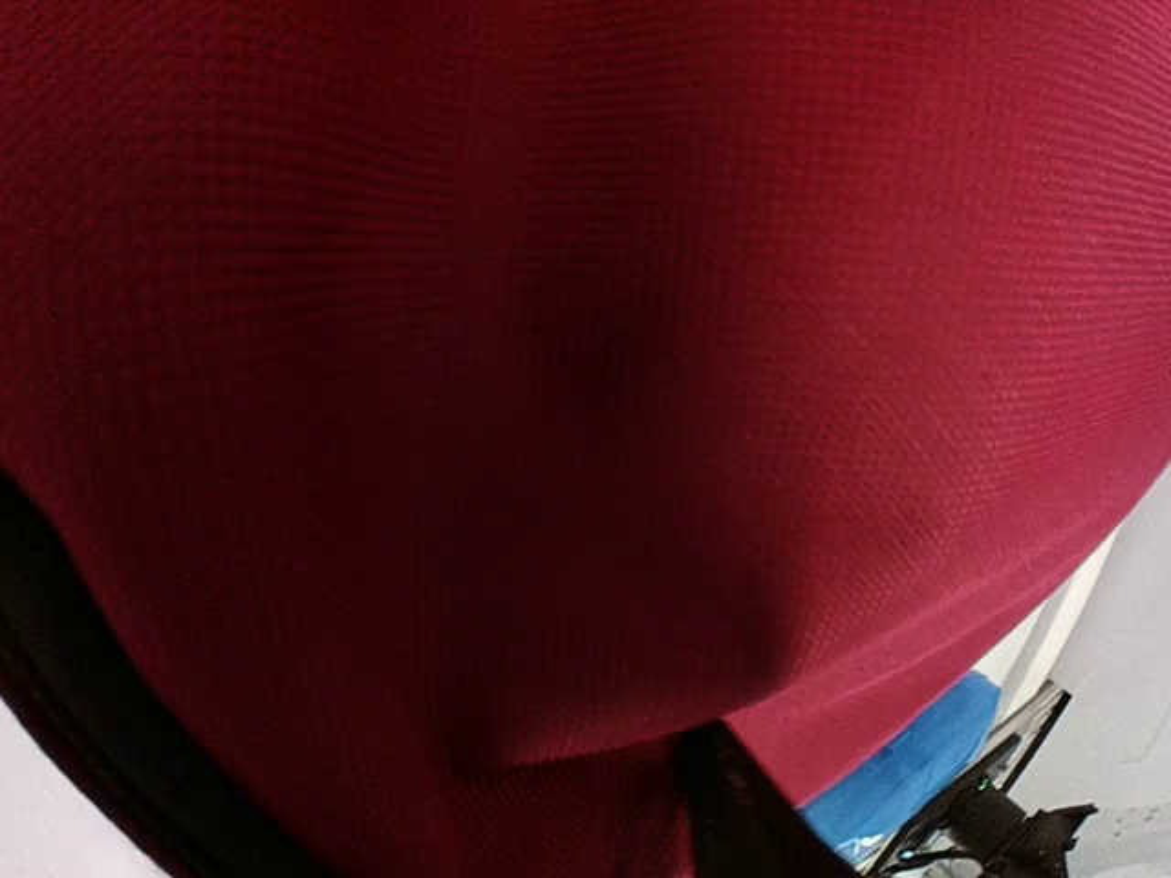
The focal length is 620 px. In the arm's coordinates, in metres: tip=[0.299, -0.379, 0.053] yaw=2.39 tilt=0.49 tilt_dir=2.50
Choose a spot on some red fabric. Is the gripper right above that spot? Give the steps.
Red fabric: at (586, 366)
Where the gripper would land: (571, 742)
Gap right in the picture: about 0.006 m
Gap up in the picture: about 0.061 m
Picture right, in the arm's axes = (cos(yaw), sin(yaw)) = (cos(2.39), sin(2.39)) = (-0.731, 0.683)
Picture up, in the arm's axes = (-sin(yaw), cos(yaw)) = (-0.683, -0.731)
Move = gap right * picture right + gap up * picture up = 0.006 * (-0.731, 0.683) + 0.061 * (-0.683, -0.731) = (-0.046, -0.040) m
Goal = tip + move = (0.299, -0.379) + (-0.046, -0.040) = (0.253, -0.419) m
Length of the move = sqrt((-0.046)^2 + (-0.040)^2) = 0.061 m
Lined up (within 0.02 m)? 0.061 >= 0.02, so no
